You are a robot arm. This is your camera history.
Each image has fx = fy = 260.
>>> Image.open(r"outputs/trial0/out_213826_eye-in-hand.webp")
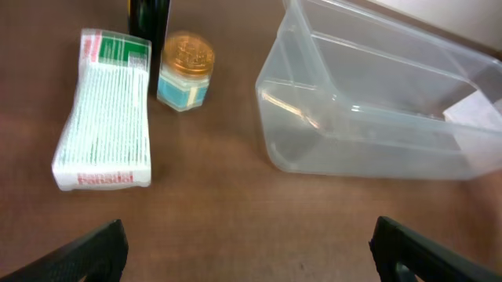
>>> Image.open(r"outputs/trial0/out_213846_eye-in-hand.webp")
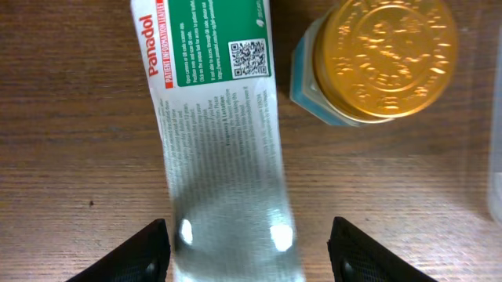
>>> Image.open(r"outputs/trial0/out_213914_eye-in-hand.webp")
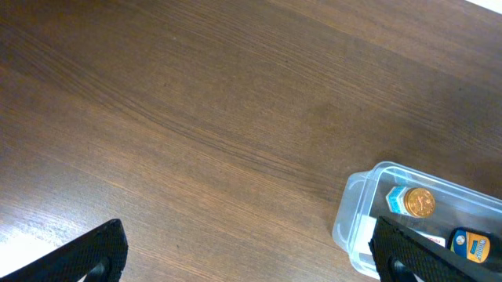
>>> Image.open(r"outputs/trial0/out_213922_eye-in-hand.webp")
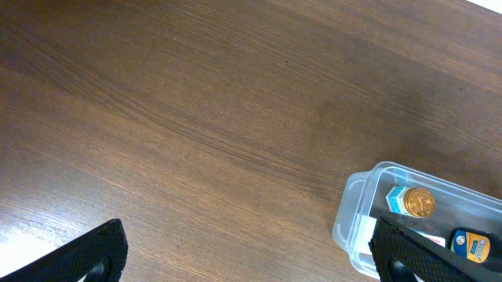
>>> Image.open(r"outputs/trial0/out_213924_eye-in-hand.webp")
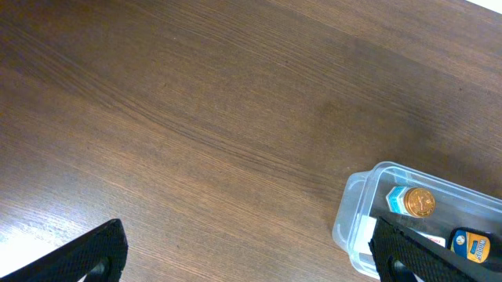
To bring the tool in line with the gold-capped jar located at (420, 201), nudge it right.
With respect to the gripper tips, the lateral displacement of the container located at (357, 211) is 13 cm right.
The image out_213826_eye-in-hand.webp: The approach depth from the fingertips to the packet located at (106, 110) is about 8 cm.
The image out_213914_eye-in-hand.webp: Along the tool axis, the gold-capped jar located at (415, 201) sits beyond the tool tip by 20 cm.
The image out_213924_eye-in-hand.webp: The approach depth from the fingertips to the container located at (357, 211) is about 16 cm.
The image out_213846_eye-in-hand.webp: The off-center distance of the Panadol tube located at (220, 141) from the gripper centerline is 1 cm left.
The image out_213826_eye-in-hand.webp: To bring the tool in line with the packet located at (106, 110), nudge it left.
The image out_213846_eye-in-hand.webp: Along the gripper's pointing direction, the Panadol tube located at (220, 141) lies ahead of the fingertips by 1 cm.
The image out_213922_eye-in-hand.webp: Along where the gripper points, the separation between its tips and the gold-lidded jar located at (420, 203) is 20 cm.
